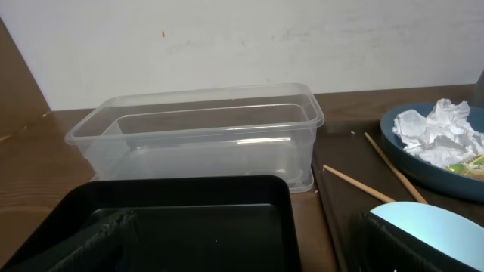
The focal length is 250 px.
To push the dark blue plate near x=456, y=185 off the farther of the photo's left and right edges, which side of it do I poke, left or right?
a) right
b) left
a
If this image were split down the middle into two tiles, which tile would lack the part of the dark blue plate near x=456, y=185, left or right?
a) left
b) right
a
